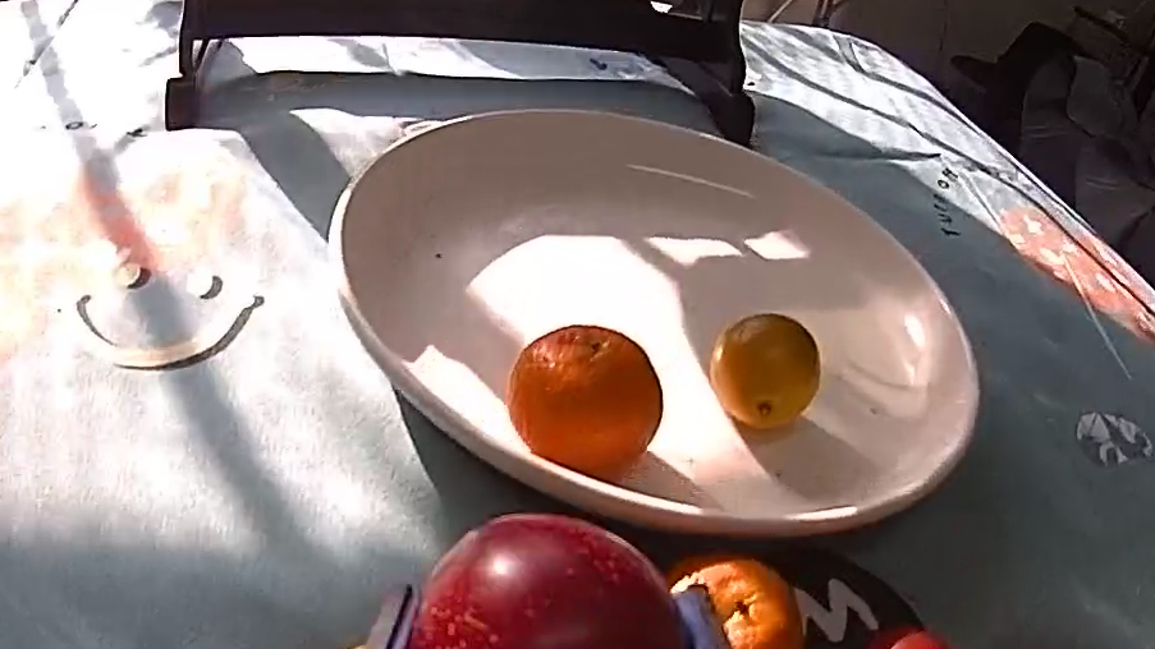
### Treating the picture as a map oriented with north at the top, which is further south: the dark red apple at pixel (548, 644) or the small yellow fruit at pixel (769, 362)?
The dark red apple.

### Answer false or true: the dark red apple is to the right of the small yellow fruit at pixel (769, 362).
False.

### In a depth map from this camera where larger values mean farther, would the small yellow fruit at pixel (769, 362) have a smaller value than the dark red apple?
No.

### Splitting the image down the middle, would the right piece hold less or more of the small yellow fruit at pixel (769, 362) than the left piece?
More.

